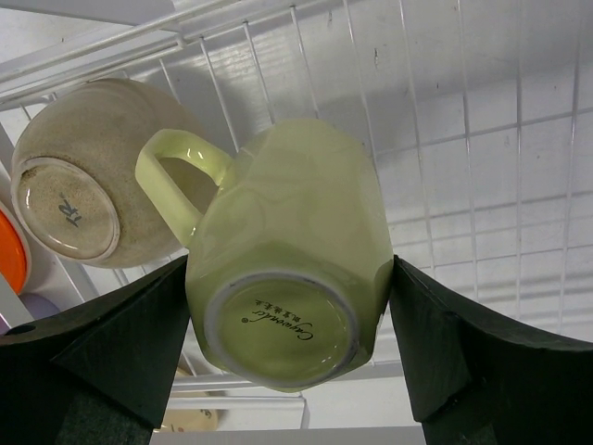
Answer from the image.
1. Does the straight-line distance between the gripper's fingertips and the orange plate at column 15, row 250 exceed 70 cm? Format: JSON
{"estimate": false}
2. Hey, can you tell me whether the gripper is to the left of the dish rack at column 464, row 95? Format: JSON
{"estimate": true}
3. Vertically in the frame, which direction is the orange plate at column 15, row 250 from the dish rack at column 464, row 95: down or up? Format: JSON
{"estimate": "down"}
